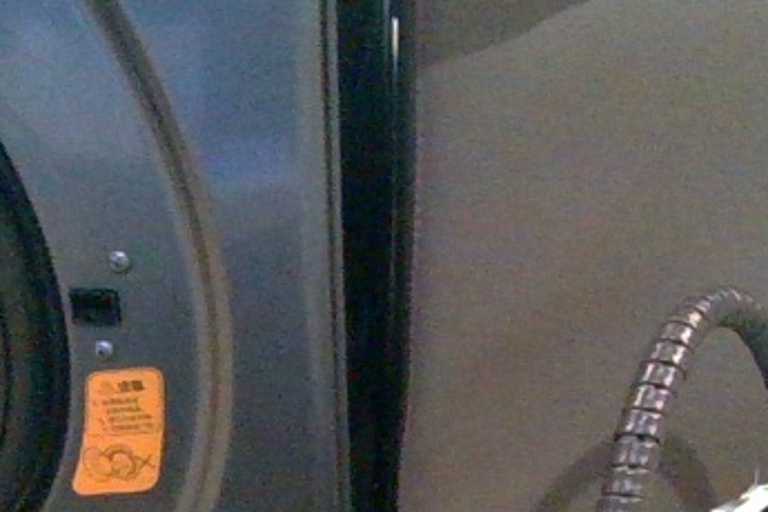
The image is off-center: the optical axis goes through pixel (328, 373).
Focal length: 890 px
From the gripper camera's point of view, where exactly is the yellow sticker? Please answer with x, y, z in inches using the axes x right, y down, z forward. (-3.3, 1.2, 14.1)
